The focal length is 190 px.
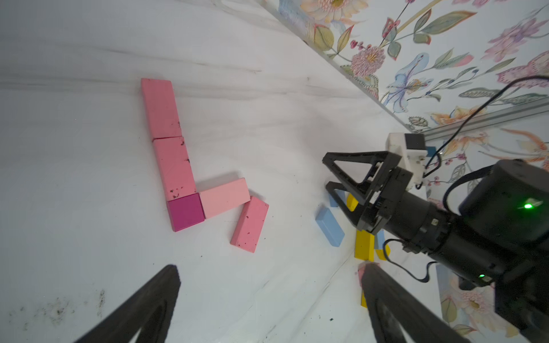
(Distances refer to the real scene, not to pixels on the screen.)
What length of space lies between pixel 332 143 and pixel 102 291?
383 mm

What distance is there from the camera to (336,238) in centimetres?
33.0

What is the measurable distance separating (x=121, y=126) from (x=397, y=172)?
29.9 cm

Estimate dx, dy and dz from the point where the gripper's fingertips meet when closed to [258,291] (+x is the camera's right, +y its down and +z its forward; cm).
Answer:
(-1.7, 9.9, 15.2)

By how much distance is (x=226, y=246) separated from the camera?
233 millimetres

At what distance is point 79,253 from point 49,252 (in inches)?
0.70

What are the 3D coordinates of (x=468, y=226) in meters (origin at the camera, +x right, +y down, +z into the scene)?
(0.200, 0.056, 0.196)

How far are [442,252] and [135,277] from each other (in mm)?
306

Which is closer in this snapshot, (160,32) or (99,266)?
(99,266)

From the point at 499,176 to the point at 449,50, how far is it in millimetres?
463

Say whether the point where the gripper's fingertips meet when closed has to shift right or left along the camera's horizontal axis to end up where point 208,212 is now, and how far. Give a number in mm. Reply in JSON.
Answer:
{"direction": "left", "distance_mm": 70}

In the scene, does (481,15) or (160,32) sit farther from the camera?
(481,15)

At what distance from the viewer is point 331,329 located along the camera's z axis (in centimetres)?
30.8

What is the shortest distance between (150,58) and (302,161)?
0.25 metres

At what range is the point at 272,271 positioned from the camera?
0.863ft

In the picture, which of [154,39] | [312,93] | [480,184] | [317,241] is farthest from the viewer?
[312,93]

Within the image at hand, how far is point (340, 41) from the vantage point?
45.0 cm

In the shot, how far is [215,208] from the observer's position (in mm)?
218

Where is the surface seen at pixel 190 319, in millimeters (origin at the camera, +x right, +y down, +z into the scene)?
(-84, 147, 198)

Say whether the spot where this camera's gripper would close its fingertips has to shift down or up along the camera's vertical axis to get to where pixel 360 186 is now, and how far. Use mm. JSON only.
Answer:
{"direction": "up", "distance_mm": 30}

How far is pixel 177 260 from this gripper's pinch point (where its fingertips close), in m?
0.15

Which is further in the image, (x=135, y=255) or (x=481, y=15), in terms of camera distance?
(x=481, y=15)

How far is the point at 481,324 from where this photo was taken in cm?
55.7

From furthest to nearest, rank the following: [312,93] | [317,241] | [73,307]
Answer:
[312,93] > [317,241] > [73,307]

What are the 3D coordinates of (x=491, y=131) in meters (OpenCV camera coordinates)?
(0.727, -0.111, 0.636)

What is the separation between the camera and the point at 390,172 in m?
0.22

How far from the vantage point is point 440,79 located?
54.2 cm
